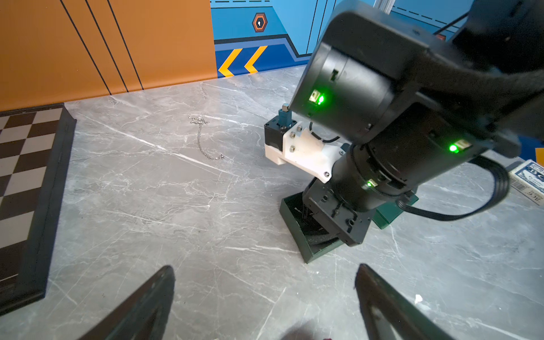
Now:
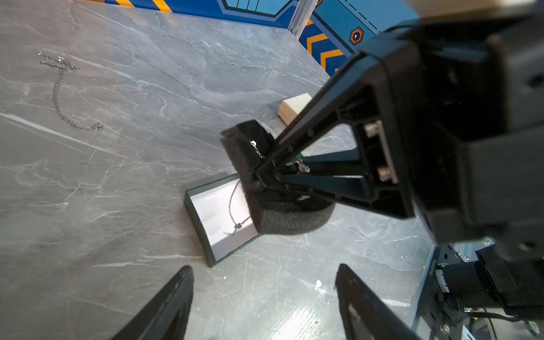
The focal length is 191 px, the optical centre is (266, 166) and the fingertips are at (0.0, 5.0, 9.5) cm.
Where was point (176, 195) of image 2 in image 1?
[273, 202]
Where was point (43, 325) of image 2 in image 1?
[203, 280]
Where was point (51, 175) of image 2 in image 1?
[200, 188]
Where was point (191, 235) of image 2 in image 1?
[286, 234]
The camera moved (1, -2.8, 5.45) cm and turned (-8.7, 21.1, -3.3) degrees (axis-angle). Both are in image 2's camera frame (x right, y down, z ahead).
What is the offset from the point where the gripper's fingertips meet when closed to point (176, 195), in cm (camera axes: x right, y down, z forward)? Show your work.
Match in image 1: (273, 202)
Lens distortion: small
With the camera's turn undone = (273, 202) rotated by (8.7, -21.1, 3.3) degrees = (199, 172)
Disparity in x = 199 − 176 = 23 px
Pixels from centre = 199 − 266 = -67 px
Depth = (focal length × move right − pixels from centre × move ahead) / disparity = (191 × 1 − (-67) × 5.45) / 23 = (191 − (-365.15)) / 23 = 556.15 / 23 = 24.2 cm
Right of the camera ≈ -11.4 cm
Down from the camera ≈ 3.4 cm
Offset = (right, down, depth) − fingertips = (-11.4, 3.4, 24.2) − (0.0, 5.0, 9.5) = (-11.4, -1.6, 14.7) cm
Between the fingers? no
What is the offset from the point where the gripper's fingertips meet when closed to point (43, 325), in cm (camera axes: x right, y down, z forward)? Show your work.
Match in image 1: (203, 280)
Lens distortion: small
With the camera's turn undone = (203, 280) rotated by (8.7, -21.1, 3.3) degrees = (112, 257)
Disparity in x = 112 − 43 = 69 px
Pixels from centre = 112 − 266 = -154 px
Depth = (focal length × move right − pixels from centre × move ahead) / disparity = (191 × 1 − (-154) × 5.45) / 69 = (191 − (-839.3)) / 69 = 1030.3 / 69 = 14.9 cm
Right of the camera ≈ -17.5 cm
Down from the camera ≈ 11.7 cm
Offset = (right, down, depth) − fingertips = (-17.5, 11.7, 14.9) − (0.0, 5.0, 9.5) = (-17.5, 6.7, 5.4) cm
Between the fingers? no
